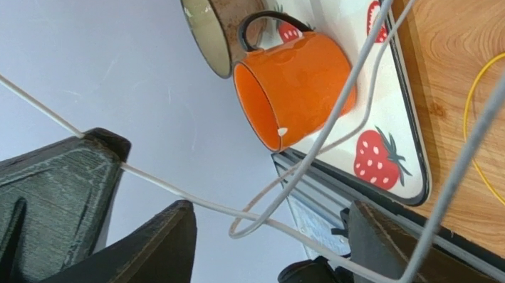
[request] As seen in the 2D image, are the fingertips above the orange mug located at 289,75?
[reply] No.
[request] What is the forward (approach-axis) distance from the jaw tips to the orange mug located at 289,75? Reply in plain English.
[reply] Around 21.8 centimetres to go.
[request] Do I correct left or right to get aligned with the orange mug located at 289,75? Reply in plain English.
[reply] Right, judging by the image.
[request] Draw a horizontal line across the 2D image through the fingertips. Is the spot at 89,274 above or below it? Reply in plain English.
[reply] In the 2D image, the spot at 89,274 is below the fingertips.
